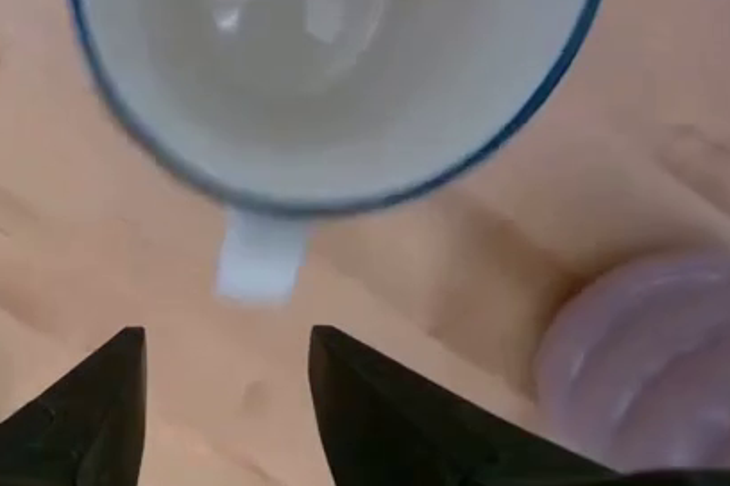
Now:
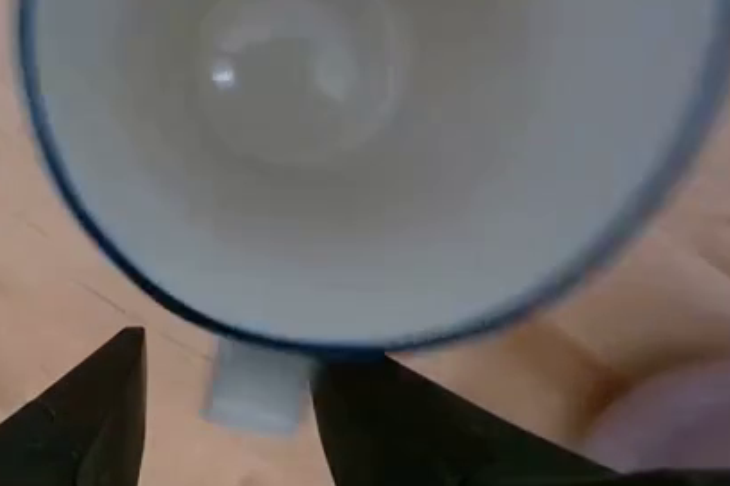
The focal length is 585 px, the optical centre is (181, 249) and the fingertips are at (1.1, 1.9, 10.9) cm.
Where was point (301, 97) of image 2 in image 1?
[295, 39]
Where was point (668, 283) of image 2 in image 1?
[627, 187]
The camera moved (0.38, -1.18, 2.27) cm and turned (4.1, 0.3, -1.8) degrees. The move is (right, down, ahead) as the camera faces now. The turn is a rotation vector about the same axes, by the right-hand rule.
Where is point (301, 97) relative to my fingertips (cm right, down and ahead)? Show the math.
Same point in image 1: (295, 39)
Lens distortion: small
With the camera's turn undone = (295, 39) rotated by (-4.1, -0.3, 1.8) degrees = (295, 89)
Parallax in y = 89 - 97 = -8 px, too small to triangulate
Depth by eye ≈ 16.6 cm
Right of the camera = (x - centre x) · depth / focal length = (301 - 181) · 16.6 / 585 = 3.4 cm
Down from the camera = (y - centre y) · depth / focal length = (97 - 249) · 16.6 / 585 = -4.3 cm
Offset = (right, down, depth) - fingertips = (3.4, -4.3, 16.6) - (1.1, 1.9, 10.9) = (2.3, -6.2, 5.7) cm
Between the fingers? no
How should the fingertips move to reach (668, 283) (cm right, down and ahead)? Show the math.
Same point in image 1: (627, 187)
Lens distortion: small
With the camera's turn undone = (627, 187) rotated by (-4.1, -0.3, 1.8) degrees = (621, 243)
Parallax in x = 621 - 668 = -47 px
Pixels from centre = 621 - 181 = 440 px
Depth = (focal length · move right - pixels from centre · move ahead) / parallax = (585 · 0.38 - 440 · 2.27) / (-47) = (222.3 - 998.8) / (-47) = -776.5 / (-47) = 16.5 cm
Right of the camera ≈ 13.9 cm
Down from the camera ≈ 1.0 cm
Offset = (right, down, depth) - fingertips = (13.9, 1.0, 16.5) - (1.1, 1.9, 10.9) = (12.8, -0.9, 5.6) cm
Between the fingers? no
